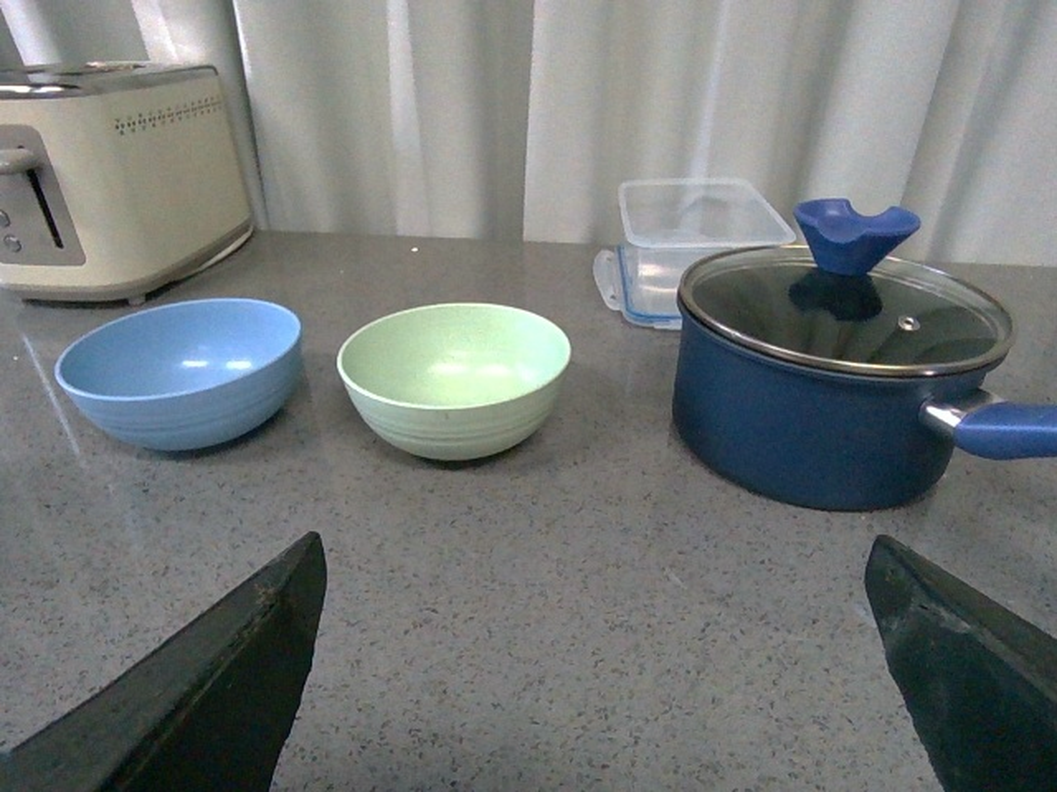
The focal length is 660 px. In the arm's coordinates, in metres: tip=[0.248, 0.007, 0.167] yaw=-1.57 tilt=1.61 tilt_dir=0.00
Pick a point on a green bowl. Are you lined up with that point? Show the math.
Green bowl: pixel (453, 380)
Spot straight below the gripper: below the picture
Offset right in the picture ≈ -0.062 m
Offset up in the picture ≈ 0.314 m
Picture right, in the arm's axes = (cos(yaw), sin(yaw)) = (cos(-1.57), sin(-1.57)) = (0.001, -1.000)
Picture up, in the arm's axes = (-sin(yaw), cos(yaw)) = (1.000, 0.001)
Move = offset right · picture right + offset up · picture up = -0.062 · (0.001, -1.000) + 0.314 · (1.000, 0.001) = (0.314, 0.062) m
Target = tip + move = (0.248, 0.007) + (0.314, 0.062) = (0.562, 0.069) m
Length of the move = √(0.314² + 0.062²) = 0.320 m
Lined up (within 0.02 m)? 0.320 ≥ 0.02, so no
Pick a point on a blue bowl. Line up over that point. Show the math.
Blue bowl: pixel (185, 375)
Spot straight below the gripper: below the picture
Offset right in the picture ≈ -0.240 m
Offset up in the picture ≈ 0.314 m
Picture right, in the arm's axes = (cos(yaw), sin(yaw)) = (cos(-1.57), sin(-1.57)) = (0.001, -1.000)
Picture up, in the arm's axes = (-sin(yaw), cos(yaw)) = (1.000, 0.001)
Move = offset right · picture right + offset up · picture up = -0.240 · (0.001, -1.000) + 0.314 · (1.000, 0.001) = (0.314, 0.240) m
Target = tip + move = (0.248, 0.007) + (0.314, 0.240) = (0.562, 0.247) m
Length of the move = √(0.314² + 0.240²) = 0.395 m
Lined up before moving (within 0.02 m)? 0.395 ≥ 0.02, so no
